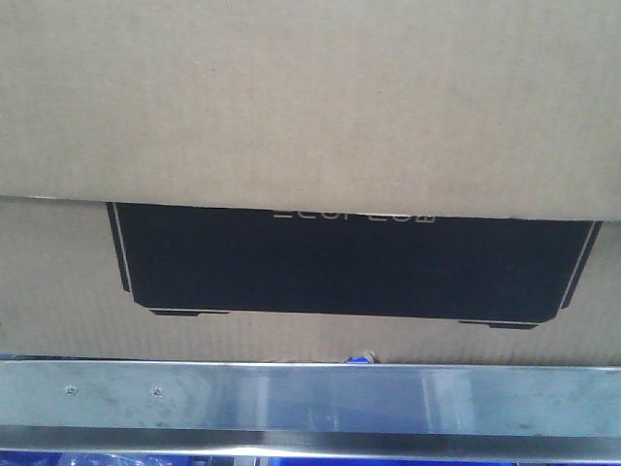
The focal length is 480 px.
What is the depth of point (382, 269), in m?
0.263
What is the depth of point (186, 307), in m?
0.278
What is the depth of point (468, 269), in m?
0.264
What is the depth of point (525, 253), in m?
0.257
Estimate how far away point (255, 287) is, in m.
0.271
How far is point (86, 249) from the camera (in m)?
0.259
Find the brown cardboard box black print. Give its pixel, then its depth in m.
(151, 208), 0.245 m
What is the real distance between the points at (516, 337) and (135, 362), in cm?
23.6
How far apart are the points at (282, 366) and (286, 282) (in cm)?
6.3
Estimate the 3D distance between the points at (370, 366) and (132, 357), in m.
0.150
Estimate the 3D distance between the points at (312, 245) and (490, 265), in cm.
9.8
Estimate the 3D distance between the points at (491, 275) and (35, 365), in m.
0.287
